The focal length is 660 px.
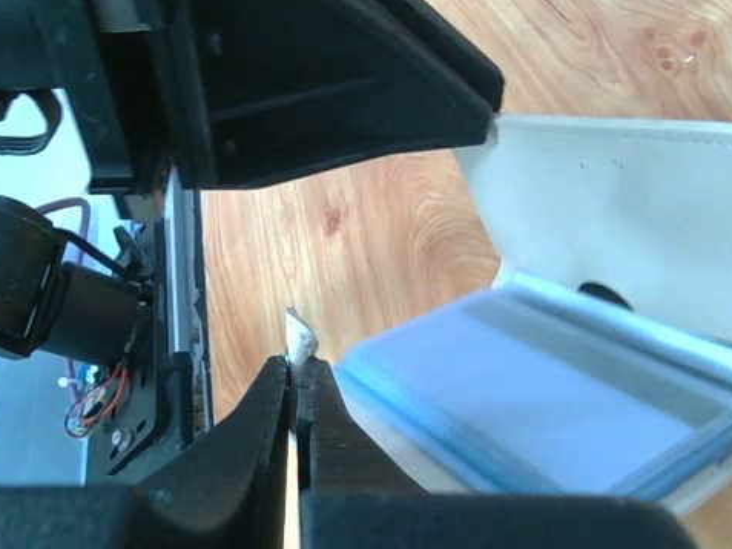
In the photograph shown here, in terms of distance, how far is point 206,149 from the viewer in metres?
0.165

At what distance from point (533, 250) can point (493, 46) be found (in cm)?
12.4

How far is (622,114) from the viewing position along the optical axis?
0.229 m

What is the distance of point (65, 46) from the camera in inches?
5.15

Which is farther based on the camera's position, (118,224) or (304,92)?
(118,224)

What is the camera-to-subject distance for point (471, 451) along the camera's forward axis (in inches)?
6.09

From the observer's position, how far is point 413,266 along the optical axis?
280 millimetres

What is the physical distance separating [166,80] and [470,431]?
0.109 meters

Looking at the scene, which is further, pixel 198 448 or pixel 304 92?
pixel 304 92

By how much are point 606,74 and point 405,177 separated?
0.319 feet

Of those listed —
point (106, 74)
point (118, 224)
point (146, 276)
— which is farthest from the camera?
point (118, 224)

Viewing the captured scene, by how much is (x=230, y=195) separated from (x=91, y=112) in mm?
300

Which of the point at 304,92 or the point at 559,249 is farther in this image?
the point at 559,249

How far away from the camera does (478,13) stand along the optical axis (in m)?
0.309

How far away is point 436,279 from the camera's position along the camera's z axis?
266mm

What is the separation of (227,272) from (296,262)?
2.88 inches

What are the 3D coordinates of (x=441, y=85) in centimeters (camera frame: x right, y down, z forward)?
(1.9, -4.9, 17.4)

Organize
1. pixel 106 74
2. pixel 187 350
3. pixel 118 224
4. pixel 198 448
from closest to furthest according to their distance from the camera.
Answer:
1. pixel 198 448
2. pixel 106 74
3. pixel 187 350
4. pixel 118 224

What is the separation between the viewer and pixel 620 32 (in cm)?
24.2

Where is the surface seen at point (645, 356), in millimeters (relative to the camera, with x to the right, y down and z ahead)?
(74, 22, 179)

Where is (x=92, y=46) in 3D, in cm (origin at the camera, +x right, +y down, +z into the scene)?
(-5.6, -4.6, 13.1)

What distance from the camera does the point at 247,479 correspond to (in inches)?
3.08

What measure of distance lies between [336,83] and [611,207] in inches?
3.01
